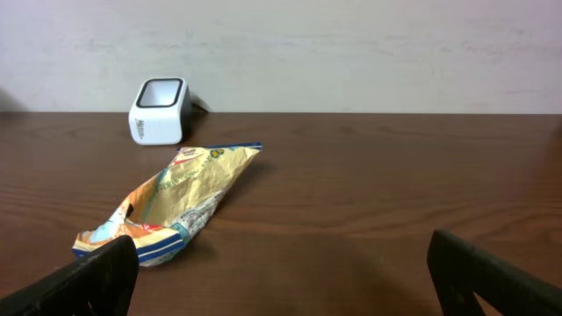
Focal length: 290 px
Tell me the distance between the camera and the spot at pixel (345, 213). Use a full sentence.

The distance between the lens and the spot at pixel (345, 213) is 34.3 cm.

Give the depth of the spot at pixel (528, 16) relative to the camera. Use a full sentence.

Seen from the camera, the spot at pixel (528, 16) lies at a depth of 49.7 cm.

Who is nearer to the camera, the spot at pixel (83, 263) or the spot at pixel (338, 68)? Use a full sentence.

Between the spot at pixel (83, 263) and the spot at pixel (338, 68), the lens is nearest to the spot at pixel (83, 263).

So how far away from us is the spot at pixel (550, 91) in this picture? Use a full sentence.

The range from the camera to the spot at pixel (550, 91) is 55.9 cm.

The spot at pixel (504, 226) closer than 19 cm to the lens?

No.

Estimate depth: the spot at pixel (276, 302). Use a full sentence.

The range from the camera to the spot at pixel (276, 302) is 25.0 cm.

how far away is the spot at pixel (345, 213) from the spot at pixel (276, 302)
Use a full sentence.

The actual distance between the spot at pixel (276, 302) and the spot at pixel (345, 213) is close to 13.8 cm.

